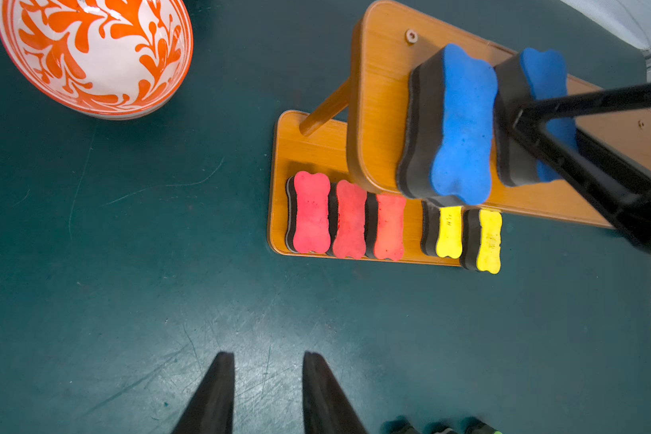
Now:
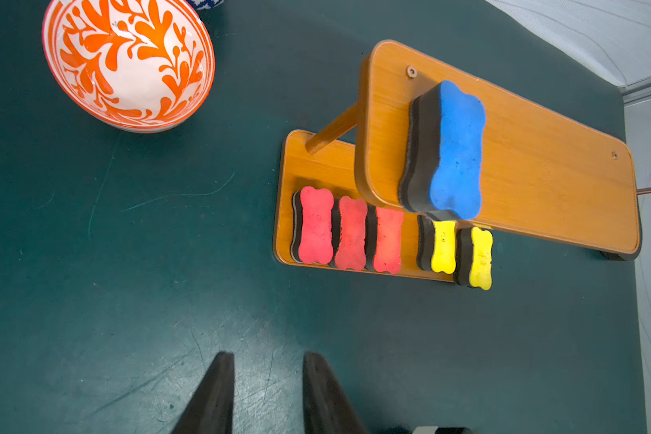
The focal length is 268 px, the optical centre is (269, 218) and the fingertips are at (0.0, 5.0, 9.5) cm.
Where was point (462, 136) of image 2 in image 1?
[469, 109]
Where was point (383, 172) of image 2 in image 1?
[379, 154]
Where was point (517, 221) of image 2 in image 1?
[529, 203]
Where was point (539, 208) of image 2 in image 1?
[554, 187]
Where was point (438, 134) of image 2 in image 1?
[441, 107]
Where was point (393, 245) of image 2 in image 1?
[395, 230]
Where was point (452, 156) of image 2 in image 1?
[458, 133]
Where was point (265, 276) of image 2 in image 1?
[260, 267]
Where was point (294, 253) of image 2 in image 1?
[289, 243]
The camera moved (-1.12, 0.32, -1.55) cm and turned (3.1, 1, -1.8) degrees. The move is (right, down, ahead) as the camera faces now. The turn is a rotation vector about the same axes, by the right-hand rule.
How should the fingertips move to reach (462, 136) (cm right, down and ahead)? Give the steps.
Match in image 1: (469, 109)
Lens distortion: small
With the camera's turn undone = (469, 109) rotated by (-3.1, -1, 1.8) degrees = (461, 133)
Parallax in y = 133 - 136 = -3 px, too small to triangulate
Depth by eye: about 14.6 cm
Right of the camera: about 10.5 cm
Down from the camera: about -4.2 cm
Offset = (right, down, depth) - fingertips = (10.5, -4.2, 14.6) - (0.0, 5.0, 9.5) = (10.5, -9.2, 5.1) cm
Would the fingertips close on that exact spot? no
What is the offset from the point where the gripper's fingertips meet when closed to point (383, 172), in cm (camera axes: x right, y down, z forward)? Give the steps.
Match in image 1: (379, 154)
Lens distortion: small
With the camera's turn undone = (379, 154) rotated by (-3.1, -1, 1.8) degrees = (374, 173)
Parallax in x = 374 - 383 = -9 px, too small to triangulate
Depth by eye: about 15.3 cm
Right of the camera = (x - centre x) * depth / focal length = (383 - 269) * 15.3 / 268 = 6.5 cm
Down from the camera = (y - centre y) * depth / focal length = (172 - 218) * 15.3 / 268 = -2.6 cm
Offset = (right, down, depth) - fingertips = (6.5, -2.6, 15.3) - (0.0, 5.0, 9.5) = (6.5, -7.6, 5.8) cm
Would the fingertips close on that exact spot? no
